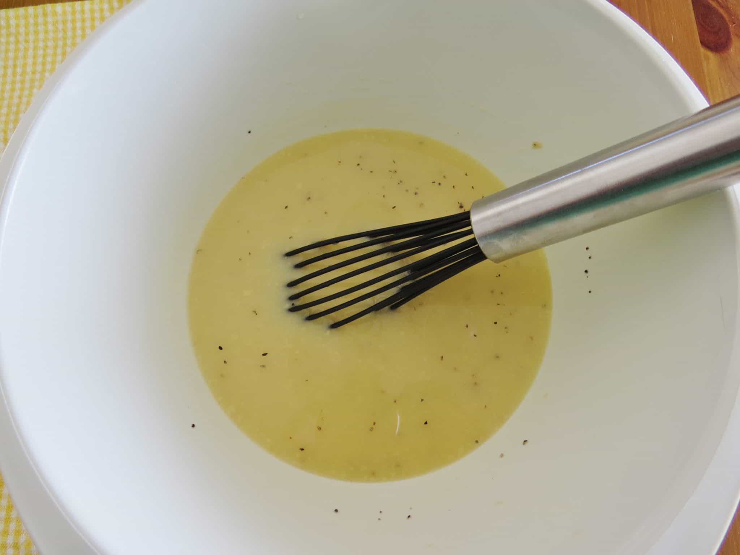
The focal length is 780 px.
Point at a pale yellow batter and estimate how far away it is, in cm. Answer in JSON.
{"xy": [371, 357], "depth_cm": 31.5}
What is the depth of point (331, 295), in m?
0.32
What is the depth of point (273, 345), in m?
0.32
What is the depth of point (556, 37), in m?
0.28
